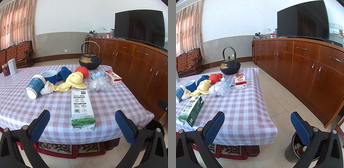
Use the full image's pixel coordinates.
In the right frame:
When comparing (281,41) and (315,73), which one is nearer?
(315,73)

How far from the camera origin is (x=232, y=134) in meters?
0.173

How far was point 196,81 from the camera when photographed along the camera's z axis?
1.511ft

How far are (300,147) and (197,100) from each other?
662mm

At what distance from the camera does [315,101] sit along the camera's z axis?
27.30 inches

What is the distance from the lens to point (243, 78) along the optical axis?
0.382m

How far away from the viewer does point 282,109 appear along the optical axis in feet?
2.710

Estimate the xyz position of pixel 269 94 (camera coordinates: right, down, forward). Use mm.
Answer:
(130, 145, 1076)

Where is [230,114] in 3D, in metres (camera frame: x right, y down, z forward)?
(-0.090, 0.095, 0.220)

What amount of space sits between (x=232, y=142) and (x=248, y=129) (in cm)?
9.1

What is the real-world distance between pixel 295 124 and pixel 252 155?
0.448m

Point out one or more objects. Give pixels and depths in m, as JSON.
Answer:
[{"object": "checked table", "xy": [243, 103], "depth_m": 0.268}, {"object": "black bin", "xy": [296, 148], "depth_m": 0.365}, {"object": "long wooden sideboard", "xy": [308, 67], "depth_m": 0.729}]

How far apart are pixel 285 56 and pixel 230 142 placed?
1.144 meters

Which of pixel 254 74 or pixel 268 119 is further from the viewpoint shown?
pixel 254 74

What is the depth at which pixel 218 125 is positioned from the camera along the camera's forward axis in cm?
8.1

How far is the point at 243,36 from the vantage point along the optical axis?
231.7 centimetres

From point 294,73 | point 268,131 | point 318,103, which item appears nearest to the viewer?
point 268,131

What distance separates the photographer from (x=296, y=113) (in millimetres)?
93
